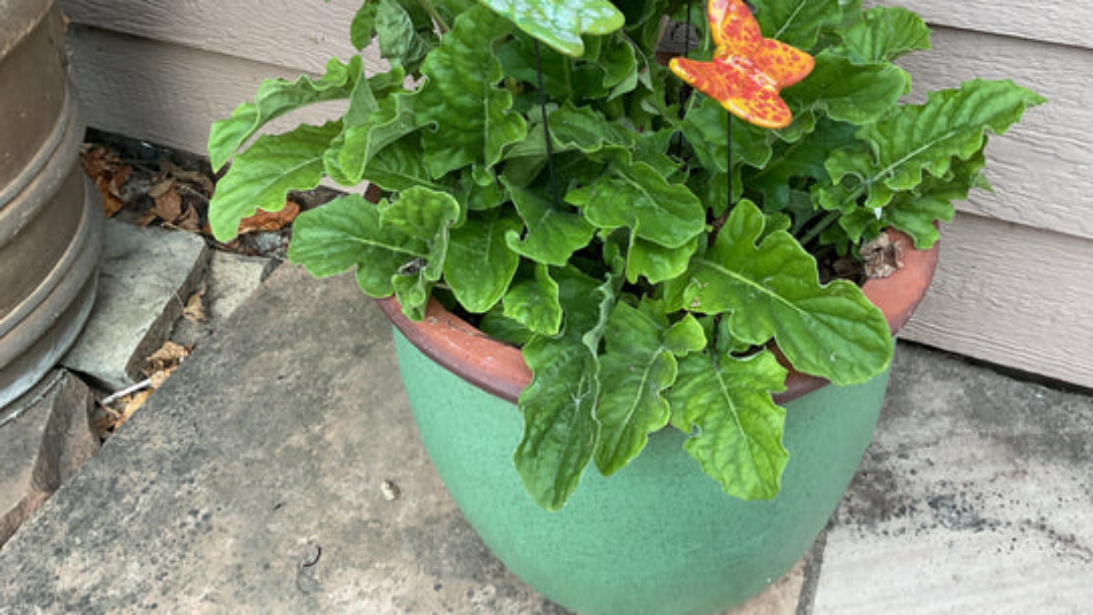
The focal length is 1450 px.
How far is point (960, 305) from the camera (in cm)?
124.4
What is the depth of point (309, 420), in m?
1.260
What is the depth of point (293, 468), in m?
1.218
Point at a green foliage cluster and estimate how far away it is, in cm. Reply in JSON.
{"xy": [622, 184], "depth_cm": 88.4}
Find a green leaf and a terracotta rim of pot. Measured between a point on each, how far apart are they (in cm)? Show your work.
Green leaf: pixel (563, 396), depth ≈ 85.9 cm
Terracotta rim of pot: pixel (515, 372), depth ≈ 87.3 cm
Gap in the image plane ≈ 3.2 cm
Depth gap = 87.3 - 85.9 = 1.4 cm
Straight-line distance = sqrt(gap in the image plane^2 + depth gap^2) = sqrt(3.2^2 + 1.4^2) = 3.5 cm
